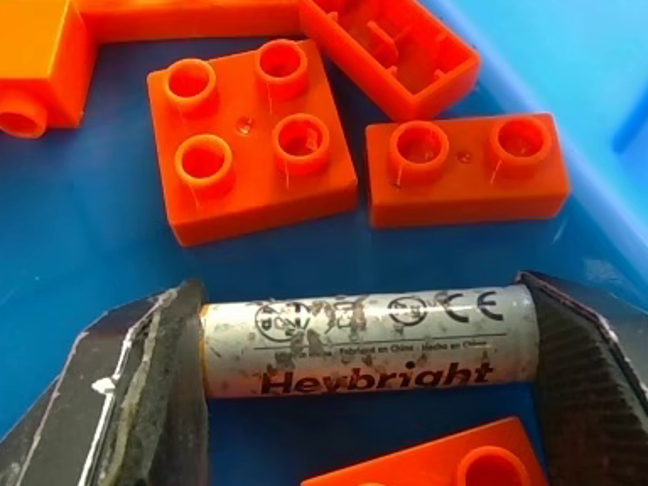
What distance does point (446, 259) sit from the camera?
4.32 inches

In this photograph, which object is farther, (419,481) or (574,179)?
(574,179)

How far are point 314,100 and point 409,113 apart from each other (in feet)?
0.052

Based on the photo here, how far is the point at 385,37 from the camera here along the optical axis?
0.115 metres

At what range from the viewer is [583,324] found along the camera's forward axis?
84mm

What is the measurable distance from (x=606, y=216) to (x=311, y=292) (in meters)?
0.050

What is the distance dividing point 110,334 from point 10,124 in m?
0.055

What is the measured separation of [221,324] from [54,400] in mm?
33

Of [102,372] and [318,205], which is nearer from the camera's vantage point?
[102,372]

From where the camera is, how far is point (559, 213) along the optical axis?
0.367 feet

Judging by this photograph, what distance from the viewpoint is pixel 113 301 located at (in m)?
0.106

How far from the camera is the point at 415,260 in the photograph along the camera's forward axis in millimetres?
110

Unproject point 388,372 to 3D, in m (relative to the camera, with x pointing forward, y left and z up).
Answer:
(0.094, -0.009, -0.018)

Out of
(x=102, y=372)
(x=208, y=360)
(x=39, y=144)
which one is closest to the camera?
(x=102, y=372)

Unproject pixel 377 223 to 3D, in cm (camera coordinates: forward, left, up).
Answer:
(11.0, -0.9, 0.3)

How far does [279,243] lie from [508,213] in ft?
0.123

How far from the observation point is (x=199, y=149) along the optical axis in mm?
105

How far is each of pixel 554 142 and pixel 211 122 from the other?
55 millimetres

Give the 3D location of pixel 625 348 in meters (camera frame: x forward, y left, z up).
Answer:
(0.076, -0.033, -0.012)

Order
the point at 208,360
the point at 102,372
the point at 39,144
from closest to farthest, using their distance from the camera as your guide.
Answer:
the point at 102,372
the point at 208,360
the point at 39,144

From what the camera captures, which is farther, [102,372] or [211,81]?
[211,81]

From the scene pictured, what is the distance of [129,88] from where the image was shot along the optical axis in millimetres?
125

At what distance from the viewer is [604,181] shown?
11.4cm
